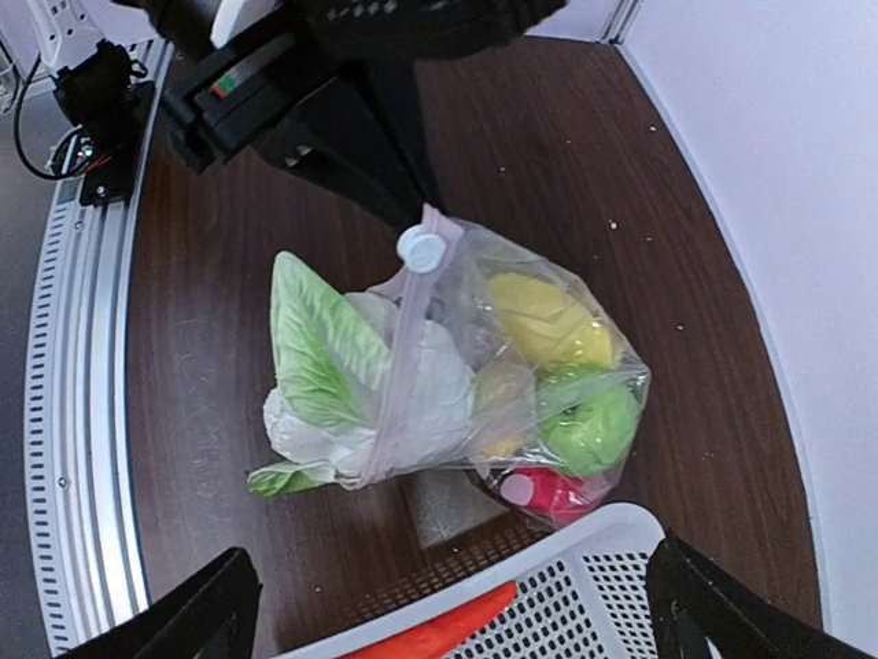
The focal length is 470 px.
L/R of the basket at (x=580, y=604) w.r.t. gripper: right
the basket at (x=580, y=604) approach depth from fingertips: 6.3 in
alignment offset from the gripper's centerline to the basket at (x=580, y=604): right by 4.6 in, down by 10.9 in
